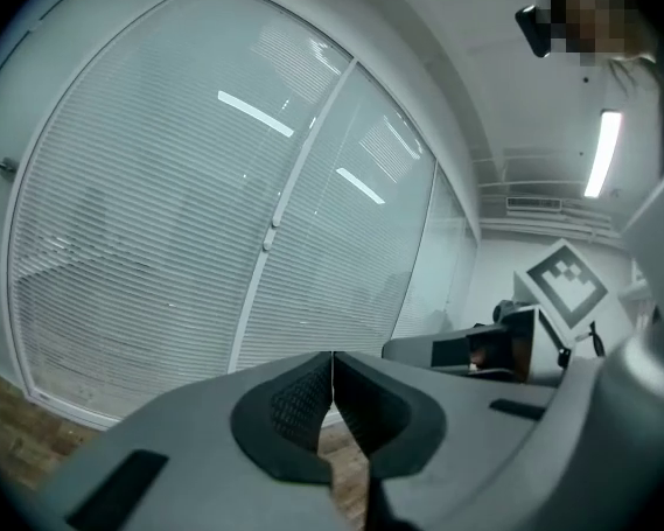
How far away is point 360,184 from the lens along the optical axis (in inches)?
37.43

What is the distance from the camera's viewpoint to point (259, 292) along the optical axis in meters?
0.719

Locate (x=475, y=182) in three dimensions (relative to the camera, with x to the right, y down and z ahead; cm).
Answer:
(242.2, -138.7, 232.7)

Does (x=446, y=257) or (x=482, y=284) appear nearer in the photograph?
(x=446, y=257)

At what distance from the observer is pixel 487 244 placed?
274.3 cm

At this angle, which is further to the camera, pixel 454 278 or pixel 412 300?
pixel 454 278

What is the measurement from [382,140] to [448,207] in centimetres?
121.9

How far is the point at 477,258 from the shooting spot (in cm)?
280.5

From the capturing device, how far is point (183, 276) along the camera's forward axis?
1.760ft

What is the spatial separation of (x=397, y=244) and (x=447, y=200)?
108.6cm

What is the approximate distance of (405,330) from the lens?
1492 millimetres

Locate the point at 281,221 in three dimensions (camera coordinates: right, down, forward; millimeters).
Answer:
(-217, -193, 733)

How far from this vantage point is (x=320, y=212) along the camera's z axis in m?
0.839

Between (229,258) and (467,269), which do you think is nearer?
(229,258)

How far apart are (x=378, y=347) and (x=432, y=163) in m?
1.725

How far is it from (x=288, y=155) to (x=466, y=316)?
364.6 cm

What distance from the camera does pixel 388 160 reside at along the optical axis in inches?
41.69

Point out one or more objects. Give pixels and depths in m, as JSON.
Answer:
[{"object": "knobs", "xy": [270, 236], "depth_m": 0.686}]
